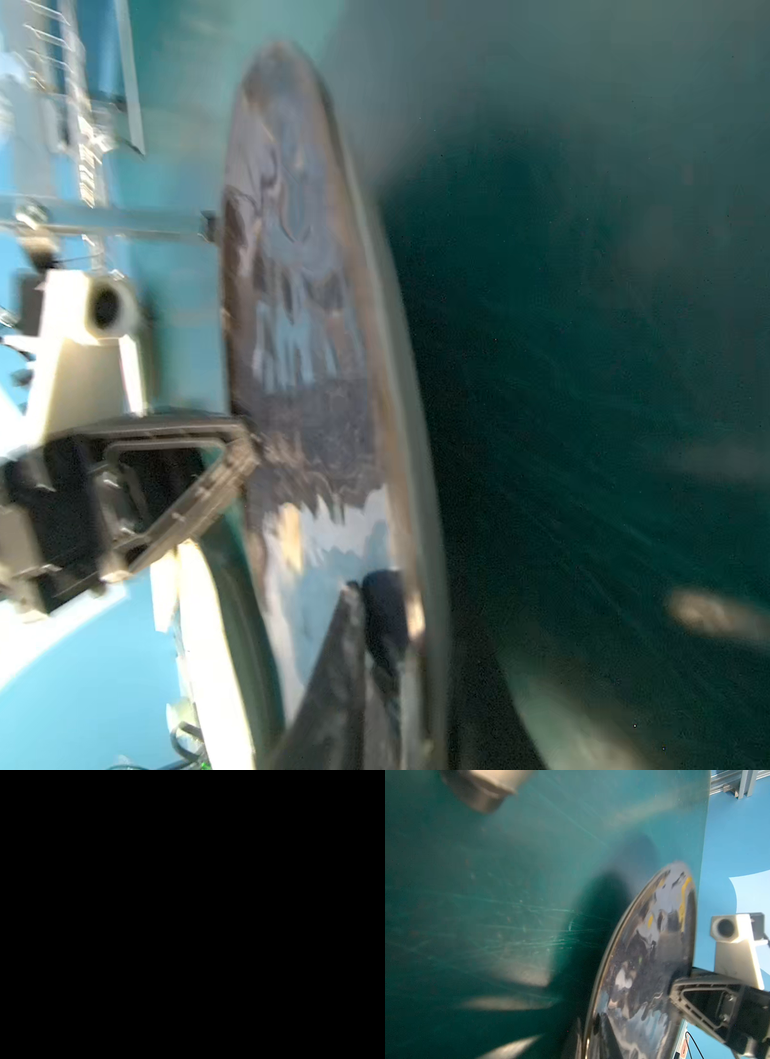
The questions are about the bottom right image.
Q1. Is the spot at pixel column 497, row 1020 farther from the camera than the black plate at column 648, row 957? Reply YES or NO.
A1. NO.

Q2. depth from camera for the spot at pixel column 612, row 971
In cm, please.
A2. The depth is 9.5 centimetres.

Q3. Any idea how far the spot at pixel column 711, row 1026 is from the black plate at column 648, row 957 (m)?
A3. ~0.118 metres

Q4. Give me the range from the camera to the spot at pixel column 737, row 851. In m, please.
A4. Around 0.488 metres.

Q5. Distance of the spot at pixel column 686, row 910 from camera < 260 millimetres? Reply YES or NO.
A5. YES.

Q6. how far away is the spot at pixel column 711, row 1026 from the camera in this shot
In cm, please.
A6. Estimated at 15.2 centimetres.

